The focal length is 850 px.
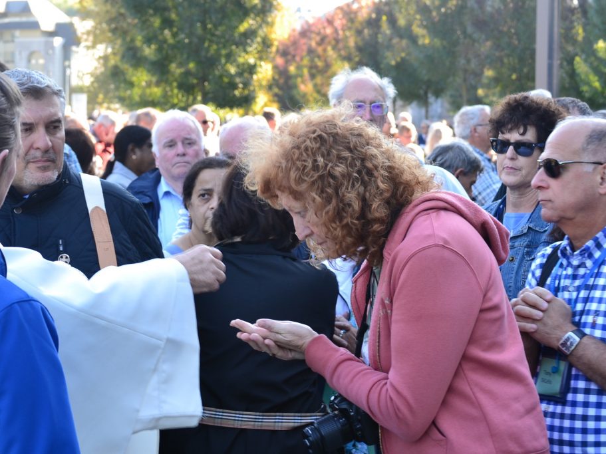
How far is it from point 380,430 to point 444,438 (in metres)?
0.28

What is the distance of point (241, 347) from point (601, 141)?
5.21 feet

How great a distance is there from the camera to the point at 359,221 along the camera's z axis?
8.44ft

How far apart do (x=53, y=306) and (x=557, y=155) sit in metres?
1.89

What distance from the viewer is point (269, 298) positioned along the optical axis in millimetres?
3374

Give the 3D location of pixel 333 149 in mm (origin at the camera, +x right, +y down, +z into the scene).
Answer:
(94, -239, 2599)

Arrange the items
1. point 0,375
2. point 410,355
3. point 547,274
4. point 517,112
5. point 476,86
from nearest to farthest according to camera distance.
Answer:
1. point 0,375
2. point 410,355
3. point 547,274
4. point 517,112
5. point 476,86

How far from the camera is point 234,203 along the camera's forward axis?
3586 millimetres

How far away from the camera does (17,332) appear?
1866 millimetres

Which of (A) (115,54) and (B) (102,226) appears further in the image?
(A) (115,54)

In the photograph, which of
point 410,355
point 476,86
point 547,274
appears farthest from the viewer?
point 476,86

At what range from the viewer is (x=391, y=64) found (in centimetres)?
3607

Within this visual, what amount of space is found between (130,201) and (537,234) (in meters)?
2.07

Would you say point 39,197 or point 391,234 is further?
point 39,197

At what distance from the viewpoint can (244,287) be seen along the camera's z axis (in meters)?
3.39

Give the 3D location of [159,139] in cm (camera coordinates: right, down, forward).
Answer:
(-116, -71, 685)

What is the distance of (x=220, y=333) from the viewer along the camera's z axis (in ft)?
11.1

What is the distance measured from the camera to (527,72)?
87.5 feet

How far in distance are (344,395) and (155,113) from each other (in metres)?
9.65

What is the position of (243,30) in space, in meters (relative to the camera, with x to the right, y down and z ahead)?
(-1.66, -5.52, 23.70)

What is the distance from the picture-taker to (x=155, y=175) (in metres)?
6.91

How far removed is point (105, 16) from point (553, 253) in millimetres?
24276

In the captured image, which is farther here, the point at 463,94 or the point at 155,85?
the point at 463,94
